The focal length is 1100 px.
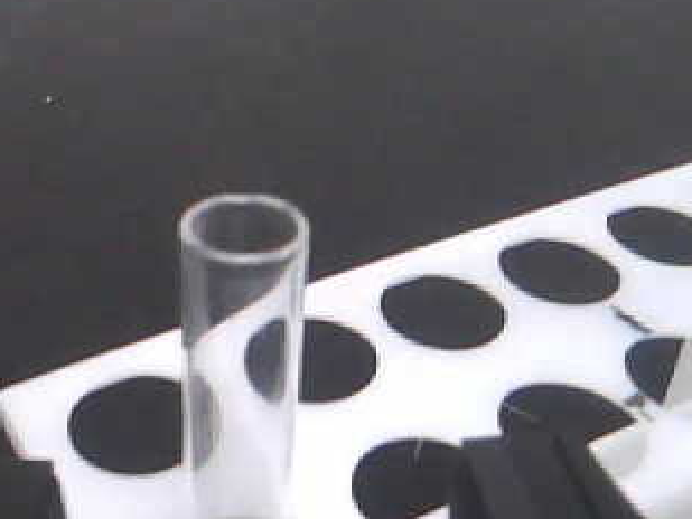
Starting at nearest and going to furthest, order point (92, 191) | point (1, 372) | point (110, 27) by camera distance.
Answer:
point (1, 372)
point (92, 191)
point (110, 27)

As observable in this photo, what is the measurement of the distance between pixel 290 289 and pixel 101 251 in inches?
10.02

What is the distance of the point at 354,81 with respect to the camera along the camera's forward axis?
0.487 metres

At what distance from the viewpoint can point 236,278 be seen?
12.3 centimetres

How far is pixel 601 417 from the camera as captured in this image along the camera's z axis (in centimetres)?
18.9

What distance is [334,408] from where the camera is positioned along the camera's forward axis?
18.2cm

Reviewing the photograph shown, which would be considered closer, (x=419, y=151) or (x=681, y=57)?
(x=419, y=151)

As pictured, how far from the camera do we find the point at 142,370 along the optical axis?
0.596ft

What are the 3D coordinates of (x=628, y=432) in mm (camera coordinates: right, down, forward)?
(45, 28, 183)

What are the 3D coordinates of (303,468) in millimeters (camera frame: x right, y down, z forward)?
(-7, 32, 171)

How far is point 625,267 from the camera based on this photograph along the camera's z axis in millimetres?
220

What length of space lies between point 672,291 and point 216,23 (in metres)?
0.352

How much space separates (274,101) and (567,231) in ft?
0.842

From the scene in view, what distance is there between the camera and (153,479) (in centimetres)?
16.6

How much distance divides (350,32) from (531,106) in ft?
0.332

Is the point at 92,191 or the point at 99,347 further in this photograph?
the point at 92,191

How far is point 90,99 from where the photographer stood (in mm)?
455

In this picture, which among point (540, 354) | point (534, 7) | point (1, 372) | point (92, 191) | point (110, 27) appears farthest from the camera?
point (534, 7)

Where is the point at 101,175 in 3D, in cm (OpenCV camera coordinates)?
(-9.2, -3.2, 40.9)

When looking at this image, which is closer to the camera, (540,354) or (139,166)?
(540,354)

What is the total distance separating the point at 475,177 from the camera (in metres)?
0.427

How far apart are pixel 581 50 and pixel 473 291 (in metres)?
0.344
